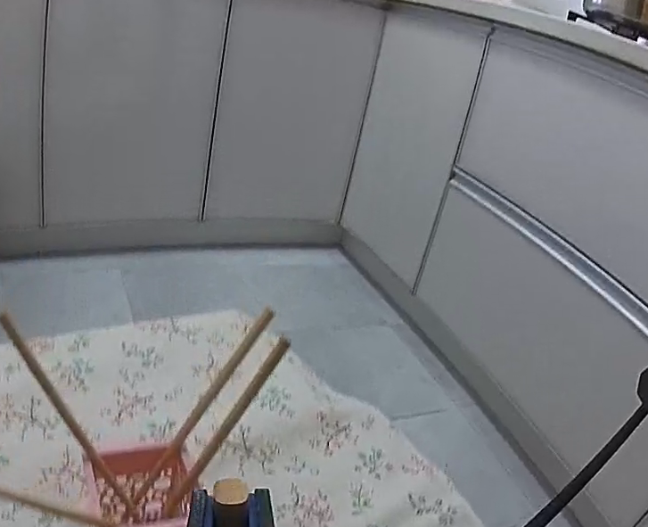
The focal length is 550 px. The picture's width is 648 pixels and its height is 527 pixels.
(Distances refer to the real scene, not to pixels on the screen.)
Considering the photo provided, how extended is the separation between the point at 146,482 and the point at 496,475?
774 millimetres

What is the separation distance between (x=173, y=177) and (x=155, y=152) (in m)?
0.082

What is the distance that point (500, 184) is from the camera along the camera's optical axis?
1036 mm

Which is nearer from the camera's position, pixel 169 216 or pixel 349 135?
pixel 169 216

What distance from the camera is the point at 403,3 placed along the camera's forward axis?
1.260 m

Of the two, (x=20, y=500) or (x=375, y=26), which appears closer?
(x=20, y=500)

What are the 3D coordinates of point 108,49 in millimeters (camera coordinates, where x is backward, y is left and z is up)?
(-1080, 444, 490)

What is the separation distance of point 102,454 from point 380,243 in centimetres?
112.6

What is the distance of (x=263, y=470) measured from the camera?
0.498 meters

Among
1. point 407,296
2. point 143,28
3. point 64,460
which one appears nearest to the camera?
point 64,460

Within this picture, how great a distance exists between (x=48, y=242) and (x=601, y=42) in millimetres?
1256

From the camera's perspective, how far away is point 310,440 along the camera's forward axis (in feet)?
1.789

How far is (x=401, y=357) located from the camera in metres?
1.217

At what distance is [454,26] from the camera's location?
1115 mm

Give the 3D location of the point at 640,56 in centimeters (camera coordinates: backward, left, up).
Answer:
(-71.3, -49.8, 34.3)

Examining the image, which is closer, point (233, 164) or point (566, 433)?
point (566, 433)

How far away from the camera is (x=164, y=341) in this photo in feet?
2.033

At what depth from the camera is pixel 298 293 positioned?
1358 mm

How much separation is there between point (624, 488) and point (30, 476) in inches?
33.75

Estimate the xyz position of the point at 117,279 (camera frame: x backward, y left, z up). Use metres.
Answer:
(-1.227, 0.481, -0.028)

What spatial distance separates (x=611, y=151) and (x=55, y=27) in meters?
1.081

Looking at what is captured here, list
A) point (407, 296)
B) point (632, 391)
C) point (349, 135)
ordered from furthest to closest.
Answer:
point (349, 135) → point (407, 296) → point (632, 391)

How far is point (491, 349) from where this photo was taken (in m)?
1.067
